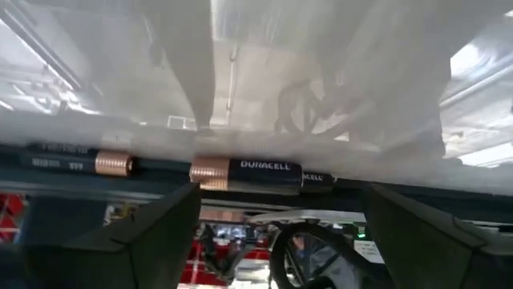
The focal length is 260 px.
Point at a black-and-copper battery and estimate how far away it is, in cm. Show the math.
Position in the image: (237, 175)
Edge pixels: (190, 172), (302, 179)
Size in the image = sqrt((302 - 190)^2 + (179 - 172)^2) = 112 px
True size ≈ 5.1 cm
Depth = focal length * true size / size in the image = 260 * 5.1 / 112 = 11.8 cm
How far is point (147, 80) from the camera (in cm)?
6.5
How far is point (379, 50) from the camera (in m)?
0.048
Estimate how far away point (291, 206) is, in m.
0.140
